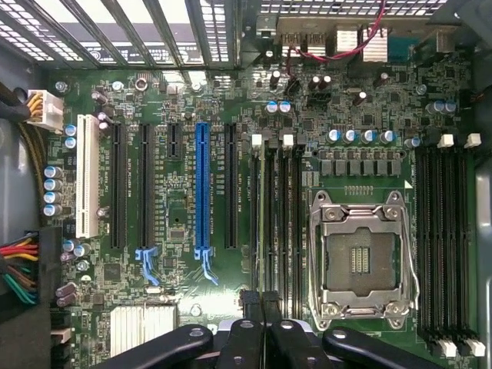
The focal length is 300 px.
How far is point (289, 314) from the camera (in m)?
0.222
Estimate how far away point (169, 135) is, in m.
0.220
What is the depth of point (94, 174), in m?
0.217
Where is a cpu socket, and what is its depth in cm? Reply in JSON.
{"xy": [361, 272], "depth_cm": 22.4}
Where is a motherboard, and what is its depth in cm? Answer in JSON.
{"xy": [258, 178], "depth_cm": 22.5}
